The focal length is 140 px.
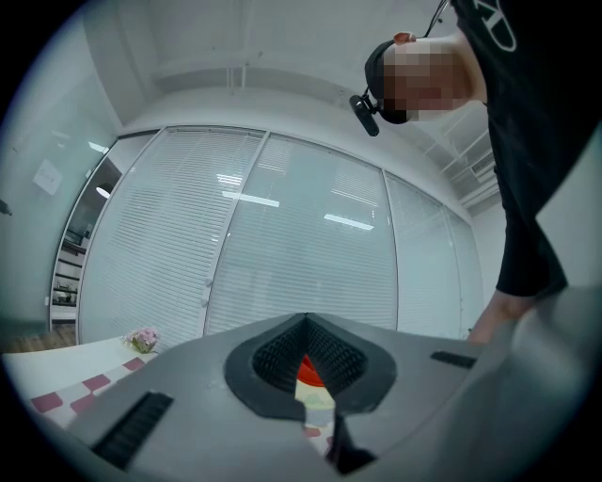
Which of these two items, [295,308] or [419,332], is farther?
[419,332]

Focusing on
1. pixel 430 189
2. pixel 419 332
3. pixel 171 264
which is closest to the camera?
pixel 171 264

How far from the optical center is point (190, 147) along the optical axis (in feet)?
2.745

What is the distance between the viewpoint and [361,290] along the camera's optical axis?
2.506 feet

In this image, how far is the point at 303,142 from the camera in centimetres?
108.4

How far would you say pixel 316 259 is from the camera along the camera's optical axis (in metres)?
0.765

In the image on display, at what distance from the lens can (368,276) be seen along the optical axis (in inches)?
31.67

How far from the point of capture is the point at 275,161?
3.086 ft

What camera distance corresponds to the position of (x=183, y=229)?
64.3 cm

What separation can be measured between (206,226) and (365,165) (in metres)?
1.366

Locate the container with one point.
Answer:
(309, 372)

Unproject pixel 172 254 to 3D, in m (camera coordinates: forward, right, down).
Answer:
(0.586, -0.683, 0.071)

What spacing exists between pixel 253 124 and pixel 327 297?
59.13 inches

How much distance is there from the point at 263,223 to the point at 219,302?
462 millimetres

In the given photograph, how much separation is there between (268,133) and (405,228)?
1.415 metres

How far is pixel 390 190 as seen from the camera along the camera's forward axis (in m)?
1.147

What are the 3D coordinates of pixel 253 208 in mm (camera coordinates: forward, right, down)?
(778, -285, -187)

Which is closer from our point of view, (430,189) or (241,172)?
(241,172)
